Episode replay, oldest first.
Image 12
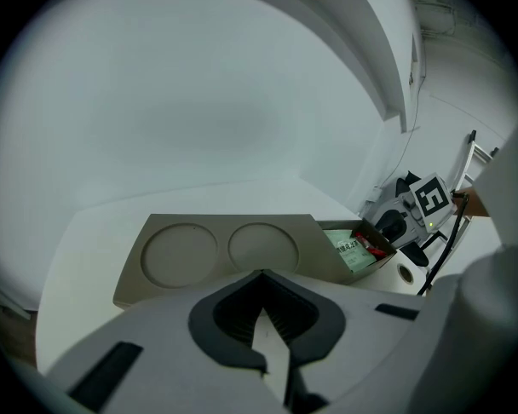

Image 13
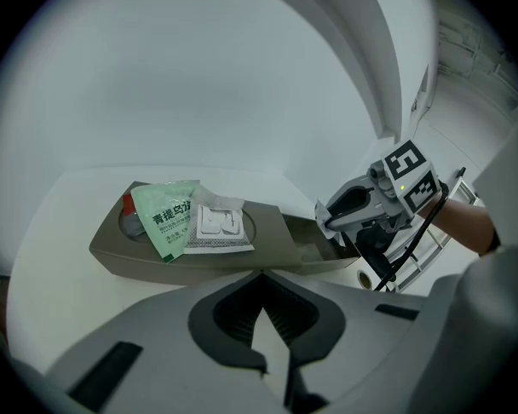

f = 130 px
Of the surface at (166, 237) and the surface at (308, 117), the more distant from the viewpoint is the surface at (308, 117).
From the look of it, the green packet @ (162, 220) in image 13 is 12 cm from the camera.
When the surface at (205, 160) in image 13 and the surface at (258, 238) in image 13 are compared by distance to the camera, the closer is the surface at (258, 238) in image 13.
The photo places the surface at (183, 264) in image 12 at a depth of 11 cm.
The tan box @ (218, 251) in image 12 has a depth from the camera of 13 cm.
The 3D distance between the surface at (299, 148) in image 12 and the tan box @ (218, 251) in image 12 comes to 48 cm.
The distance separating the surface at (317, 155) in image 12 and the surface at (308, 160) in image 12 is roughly 7 cm.
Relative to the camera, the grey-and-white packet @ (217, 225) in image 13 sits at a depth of 13 cm.
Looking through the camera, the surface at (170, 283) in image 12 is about 9 cm away.
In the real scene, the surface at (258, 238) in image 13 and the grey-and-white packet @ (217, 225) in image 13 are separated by 6 cm, point to point.
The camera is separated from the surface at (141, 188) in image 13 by 12 cm.
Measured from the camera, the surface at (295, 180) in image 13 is 68 cm away.
